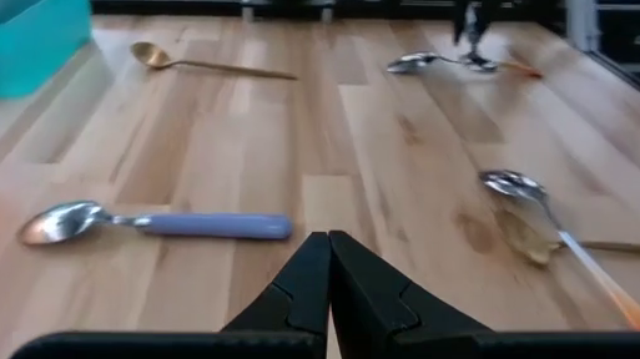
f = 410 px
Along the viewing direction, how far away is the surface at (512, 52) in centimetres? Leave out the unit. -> 50.5
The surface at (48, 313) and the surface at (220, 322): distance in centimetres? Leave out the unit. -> 8.8
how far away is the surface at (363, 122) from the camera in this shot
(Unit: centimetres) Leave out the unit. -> 35.8
